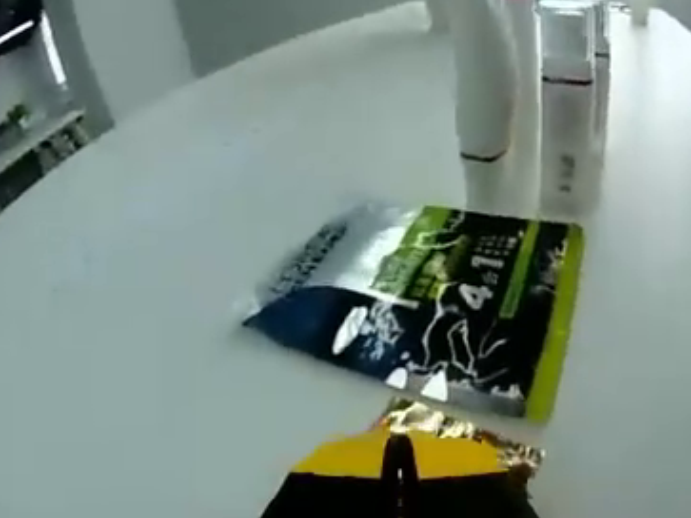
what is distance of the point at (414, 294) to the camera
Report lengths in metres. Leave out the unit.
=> 0.187
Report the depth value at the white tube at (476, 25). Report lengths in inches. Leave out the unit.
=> 6.7
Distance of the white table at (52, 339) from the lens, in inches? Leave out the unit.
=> 9.3
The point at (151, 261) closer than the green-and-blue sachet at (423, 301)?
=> nope
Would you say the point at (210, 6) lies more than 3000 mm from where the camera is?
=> nope
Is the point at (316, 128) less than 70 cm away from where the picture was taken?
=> yep
